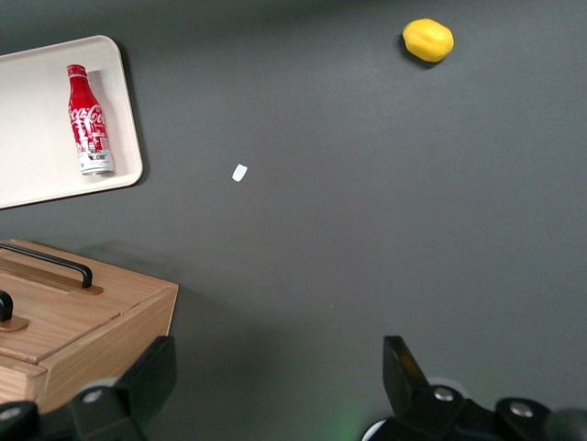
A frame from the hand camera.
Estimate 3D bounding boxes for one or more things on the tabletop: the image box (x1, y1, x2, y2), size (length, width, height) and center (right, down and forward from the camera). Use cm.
1. yellow lemon: [403, 18, 454, 62]; [8.0, 5.6, 4.4]; [21.8, -29.3, 57.8] cm

